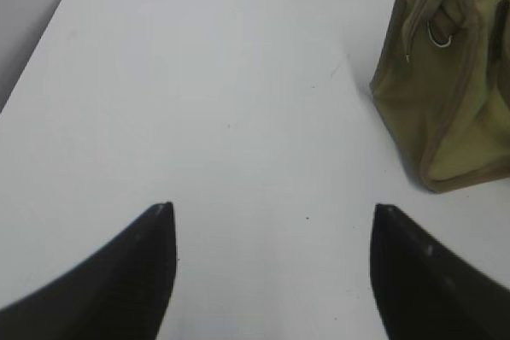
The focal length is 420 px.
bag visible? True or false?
true
